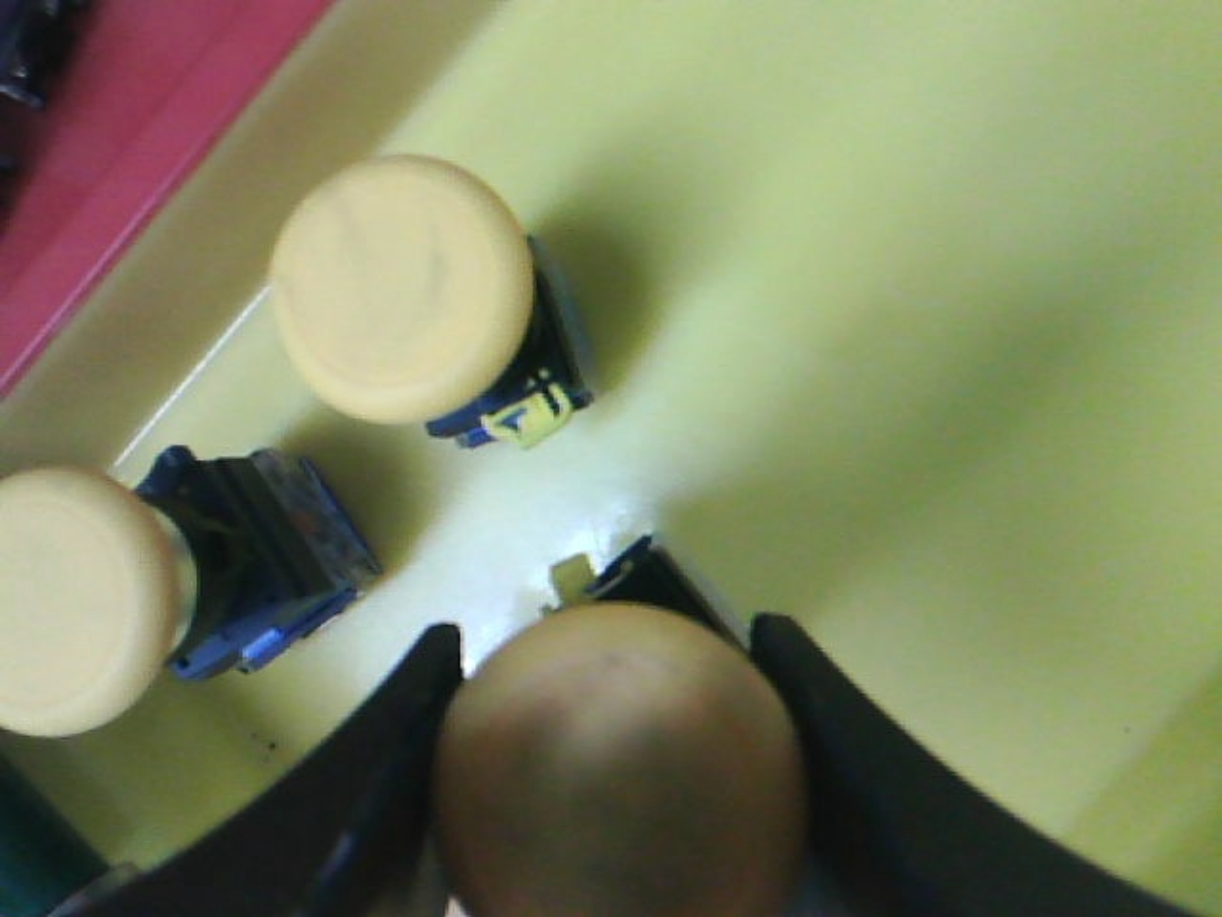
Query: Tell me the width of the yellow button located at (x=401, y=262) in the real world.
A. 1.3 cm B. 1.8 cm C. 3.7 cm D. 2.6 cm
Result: C. 3.7 cm
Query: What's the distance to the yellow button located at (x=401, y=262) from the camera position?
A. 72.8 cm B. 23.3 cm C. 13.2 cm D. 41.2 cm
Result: C. 13.2 cm
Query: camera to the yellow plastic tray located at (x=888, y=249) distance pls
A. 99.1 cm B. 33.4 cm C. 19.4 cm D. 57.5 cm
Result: C. 19.4 cm
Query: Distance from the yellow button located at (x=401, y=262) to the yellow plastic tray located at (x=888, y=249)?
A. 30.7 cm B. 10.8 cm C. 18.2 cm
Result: B. 10.8 cm
